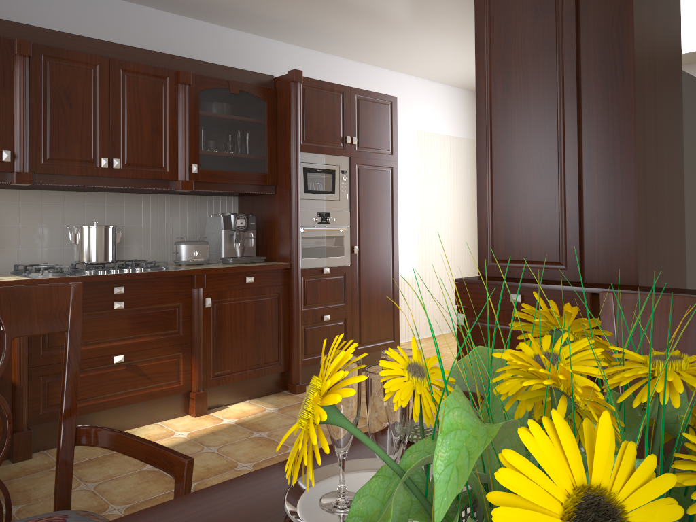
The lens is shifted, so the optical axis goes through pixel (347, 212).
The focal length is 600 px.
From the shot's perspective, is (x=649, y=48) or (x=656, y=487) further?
(x=649, y=48)

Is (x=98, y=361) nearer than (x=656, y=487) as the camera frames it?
No

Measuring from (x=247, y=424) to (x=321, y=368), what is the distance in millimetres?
3052

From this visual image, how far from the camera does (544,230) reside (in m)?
2.62

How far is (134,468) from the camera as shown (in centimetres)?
260

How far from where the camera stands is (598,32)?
8.14 feet

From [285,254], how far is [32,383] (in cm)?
159

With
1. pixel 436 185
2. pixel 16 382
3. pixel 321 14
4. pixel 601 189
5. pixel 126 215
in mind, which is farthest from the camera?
pixel 436 185

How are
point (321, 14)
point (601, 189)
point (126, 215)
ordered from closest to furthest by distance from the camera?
point (601, 189), point (126, 215), point (321, 14)

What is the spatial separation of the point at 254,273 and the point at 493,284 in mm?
1582

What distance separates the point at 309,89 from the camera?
3975 mm

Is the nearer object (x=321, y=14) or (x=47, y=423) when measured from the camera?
(x=47, y=423)

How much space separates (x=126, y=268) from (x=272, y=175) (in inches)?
44.8

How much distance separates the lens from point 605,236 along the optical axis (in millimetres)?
2450

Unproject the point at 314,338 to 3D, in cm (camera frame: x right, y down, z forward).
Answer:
(-22, 82, 395)

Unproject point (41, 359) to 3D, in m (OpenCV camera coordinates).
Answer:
(-1.42, 0.68, 2.80)

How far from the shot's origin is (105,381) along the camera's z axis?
3.00 metres

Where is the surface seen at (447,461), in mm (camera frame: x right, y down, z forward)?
(48, 119, 288)

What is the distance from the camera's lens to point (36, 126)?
2.91 meters

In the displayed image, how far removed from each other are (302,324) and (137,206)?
1273mm

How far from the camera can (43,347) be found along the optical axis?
281 cm

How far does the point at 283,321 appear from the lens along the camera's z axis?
3.78 meters

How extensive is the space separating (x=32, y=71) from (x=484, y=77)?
2171mm
